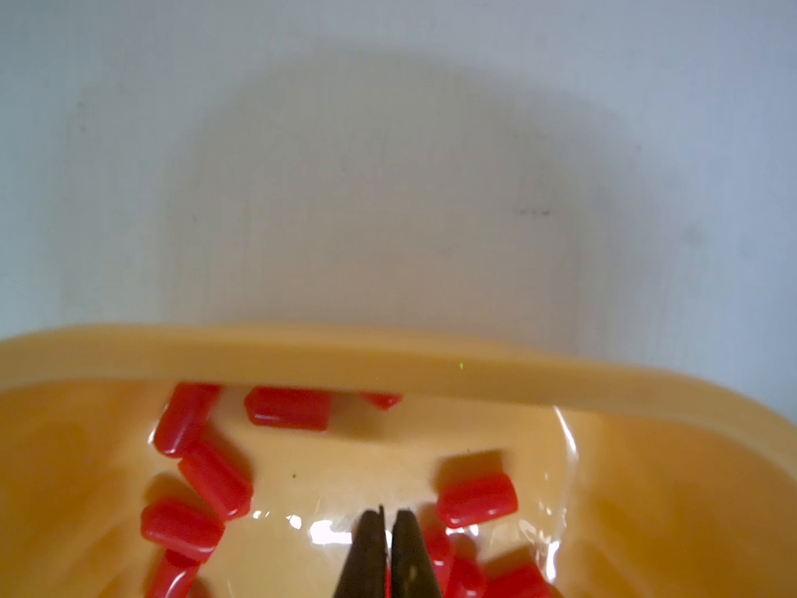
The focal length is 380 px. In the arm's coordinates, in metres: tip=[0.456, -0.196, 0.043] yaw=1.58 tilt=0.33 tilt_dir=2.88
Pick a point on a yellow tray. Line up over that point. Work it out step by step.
Yellow tray: pixel (27, 567)
Spot straight below the gripper: (382, 474)
Offset right in the image ≈ -0.084 m
Offset up in the image ≈ -0.002 m
Image right, in the arm's axes = (cos(yaw), sin(yaw)) = (cos(1.58), sin(1.58)) = (-0.009, 1.000)
Image up, in the arm's axes = (-sin(yaw), cos(yaw)) = (-1.000, -0.009)
Move = offset right × image right + offset up × image up = -0.084 × (-0.009, 1.000) + (-0.002) × (-1.000, -0.009) = (0.003, -0.084) m
Target = tip + move = (0.456, -0.196) + (0.003, -0.084) = (0.459, -0.280) m
Distance to move = √(0.003² + (-0.084)²) = 0.084 m
Lined up before the move (within 0.02 m)? 0.084 ≥ 0.02, so no
